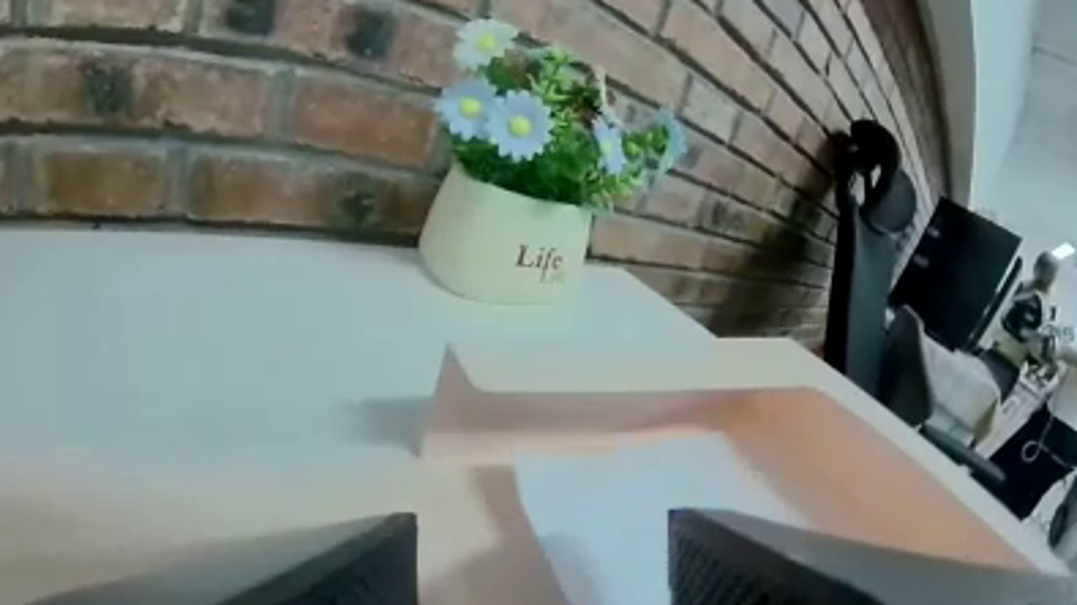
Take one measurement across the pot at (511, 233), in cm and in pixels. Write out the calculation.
True span ≈ 11.5 cm
Opposite edges: (427, 220), (580, 271)
Span in the image = √((580 - 427)² + (271 - 220)²) = 161 px
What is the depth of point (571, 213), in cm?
28.0
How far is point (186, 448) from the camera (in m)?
0.114
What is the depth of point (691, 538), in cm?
7.7
